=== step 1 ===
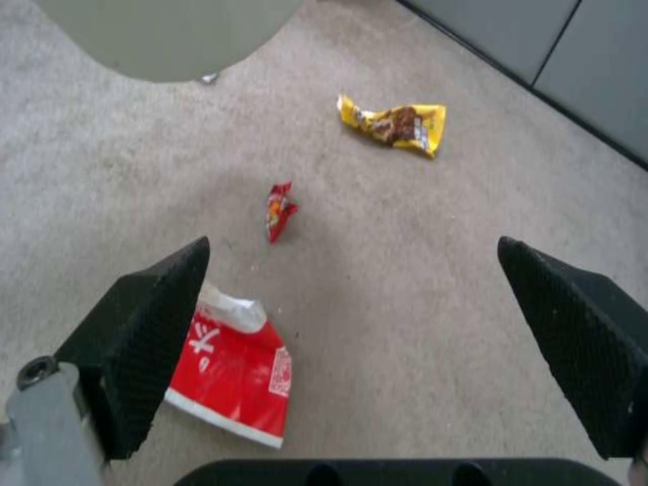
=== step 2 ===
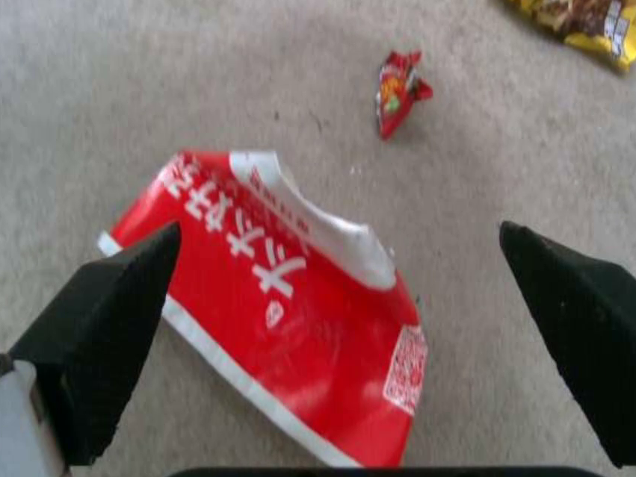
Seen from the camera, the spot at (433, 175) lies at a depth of 28.4 cm.
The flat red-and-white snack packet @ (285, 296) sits 18.2 cm from the camera.
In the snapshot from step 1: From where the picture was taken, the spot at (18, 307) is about 29.7 cm away.
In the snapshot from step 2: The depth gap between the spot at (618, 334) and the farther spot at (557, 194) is 23.8 cm.
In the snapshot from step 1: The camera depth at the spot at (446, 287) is 45.3 cm.
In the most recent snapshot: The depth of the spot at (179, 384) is 17.6 cm.
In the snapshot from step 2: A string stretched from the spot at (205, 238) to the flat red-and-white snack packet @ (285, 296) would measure 4.6 cm.
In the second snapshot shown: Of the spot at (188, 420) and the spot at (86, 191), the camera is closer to the spot at (188, 420).
